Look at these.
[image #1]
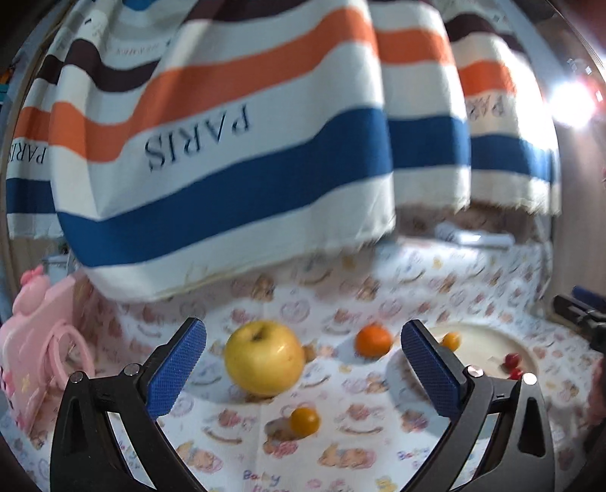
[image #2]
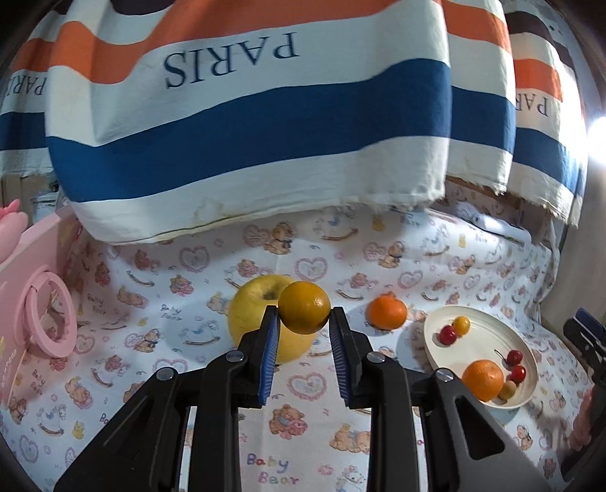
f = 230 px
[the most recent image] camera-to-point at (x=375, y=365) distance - 71 mm
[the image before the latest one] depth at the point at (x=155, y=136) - 186 mm
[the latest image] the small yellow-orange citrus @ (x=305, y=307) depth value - 112 mm
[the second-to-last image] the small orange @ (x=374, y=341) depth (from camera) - 268 mm
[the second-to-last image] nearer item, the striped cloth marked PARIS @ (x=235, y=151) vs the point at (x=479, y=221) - the striped cloth marked PARIS @ (x=235, y=151)
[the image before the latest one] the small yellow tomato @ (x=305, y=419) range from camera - 166 mm
